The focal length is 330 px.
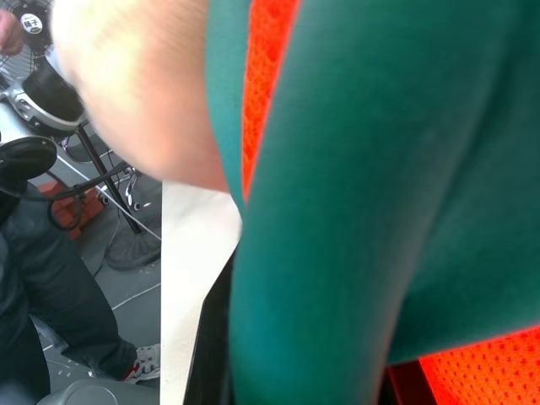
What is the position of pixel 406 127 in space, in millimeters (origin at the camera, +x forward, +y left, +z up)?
(55, -23, 12)

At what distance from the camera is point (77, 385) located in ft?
1.143

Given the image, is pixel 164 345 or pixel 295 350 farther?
pixel 164 345

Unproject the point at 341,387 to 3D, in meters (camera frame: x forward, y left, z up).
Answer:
(0.055, -0.013, -0.031)

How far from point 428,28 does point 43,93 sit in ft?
1.012

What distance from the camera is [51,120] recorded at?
0.930ft

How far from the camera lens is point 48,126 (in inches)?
11.23

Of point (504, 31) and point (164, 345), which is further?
point (164, 345)

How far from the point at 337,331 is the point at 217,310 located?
22mm

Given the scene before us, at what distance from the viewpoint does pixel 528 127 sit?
0.051m

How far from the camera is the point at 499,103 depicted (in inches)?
2.15

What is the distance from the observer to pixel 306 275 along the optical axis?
0.176ft

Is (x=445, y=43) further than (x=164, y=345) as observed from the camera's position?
No

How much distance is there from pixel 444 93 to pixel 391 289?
0.034 m

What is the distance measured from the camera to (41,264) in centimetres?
70.8

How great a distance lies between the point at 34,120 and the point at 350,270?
317 millimetres

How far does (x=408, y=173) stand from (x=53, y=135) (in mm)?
326

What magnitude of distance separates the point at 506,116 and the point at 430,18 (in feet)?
0.066

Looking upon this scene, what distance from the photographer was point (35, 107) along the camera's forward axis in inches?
10.76

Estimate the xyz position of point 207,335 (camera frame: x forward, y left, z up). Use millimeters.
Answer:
(60, 10, -24)

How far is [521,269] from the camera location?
0.176 ft
